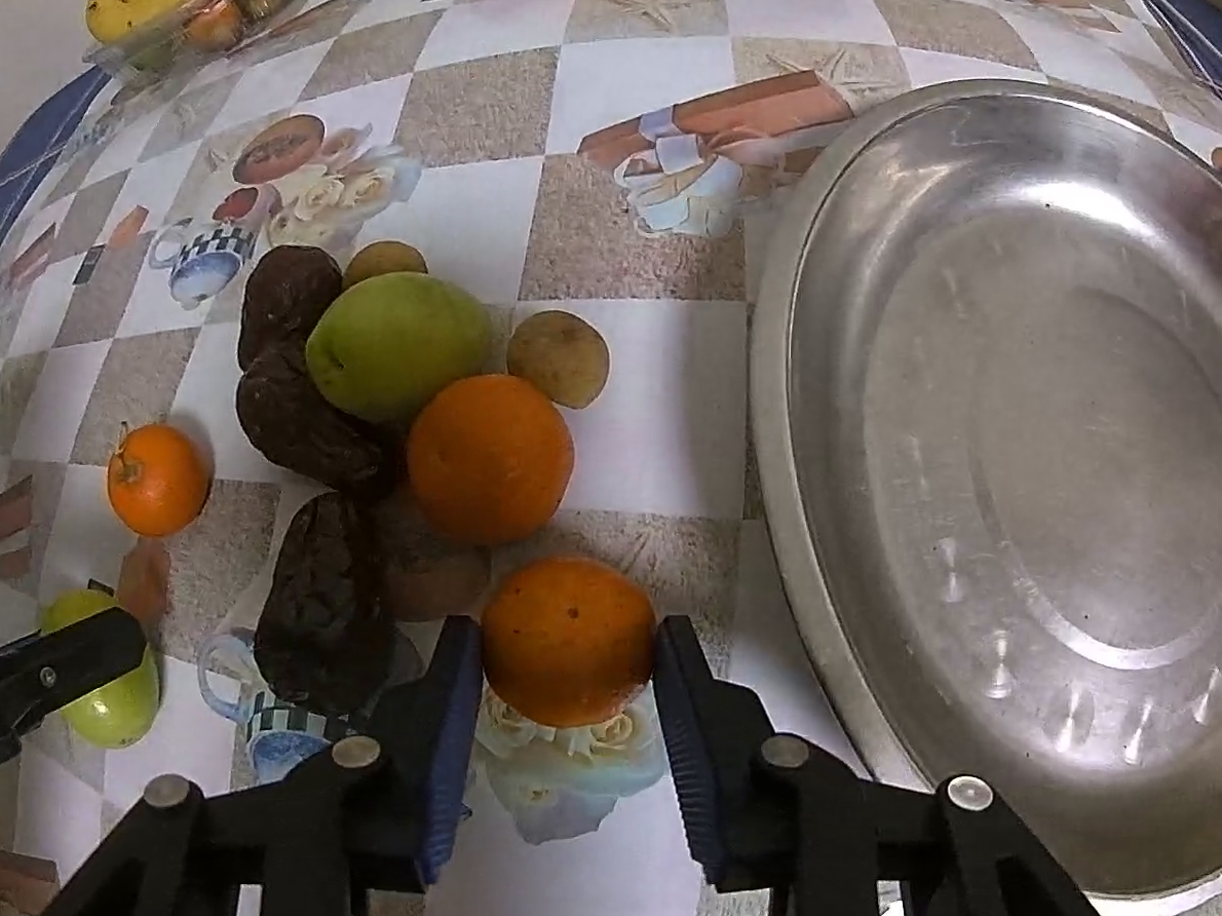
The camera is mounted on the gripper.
Measure the width of the orange at pixel [492, 450] from the image. Reply in plain English.
Looks like 1.5 inches.
How far is the steel bowl at pixel [1063, 422] away from the orange at pixel [492, 450]? Reply in plain English.
It comes to 6.0 inches.
distance from camera to the orange at pixel [492, 450]? Reply in plain English.
5.2 inches, roughly.
Camera distance of the green fruit at pixel [395, 339]? Reply in plain English.
About 5.5 inches.
